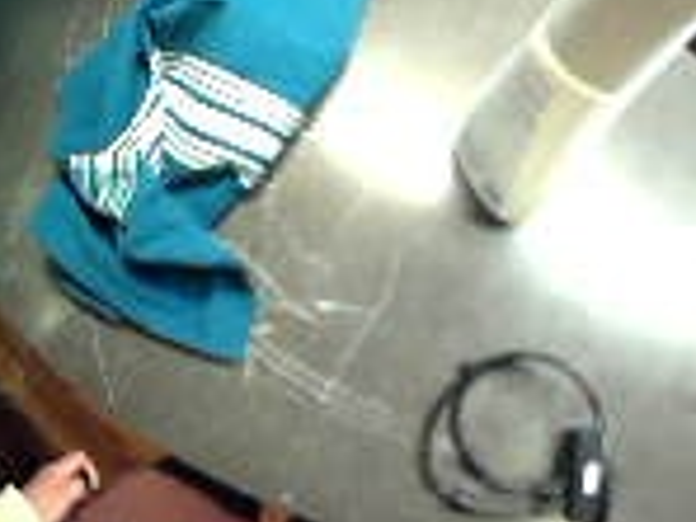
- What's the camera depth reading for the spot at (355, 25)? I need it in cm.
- 29.0 centimeters.
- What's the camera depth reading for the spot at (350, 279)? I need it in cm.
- 27.2 centimeters.
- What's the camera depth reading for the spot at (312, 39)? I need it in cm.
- 27.0 centimeters.
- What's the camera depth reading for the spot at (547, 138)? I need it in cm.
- 17.2 centimeters.
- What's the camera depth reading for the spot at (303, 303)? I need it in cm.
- 27.6 centimeters.
